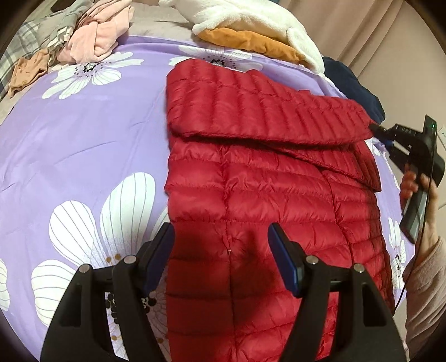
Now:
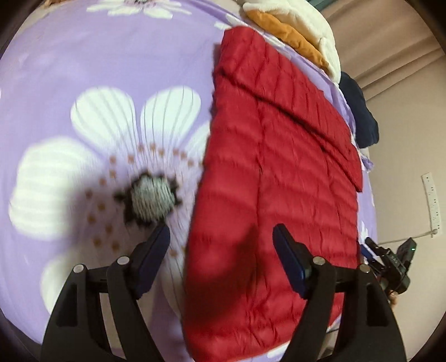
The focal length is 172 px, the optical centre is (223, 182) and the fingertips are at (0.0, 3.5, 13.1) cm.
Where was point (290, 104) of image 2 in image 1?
[263, 127]
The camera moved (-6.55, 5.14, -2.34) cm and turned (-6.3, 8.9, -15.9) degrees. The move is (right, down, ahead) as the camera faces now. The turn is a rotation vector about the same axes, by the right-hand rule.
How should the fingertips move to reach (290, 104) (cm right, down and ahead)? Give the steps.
Same point in image 1: (263, 127)
Lens distortion: too large to triangulate
Depth ≈ 21.9 cm
Right of the camera ≈ 9.8 cm
Down from the camera ≈ -11.5 cm
Offset = (right, down, depth) − fingertips = (9.8, -11.5, 21.9) − (0.0, 3.5, 13.1) = (9.8, -15.0, 8.8) cm
Is that point where the fingertips would close? no
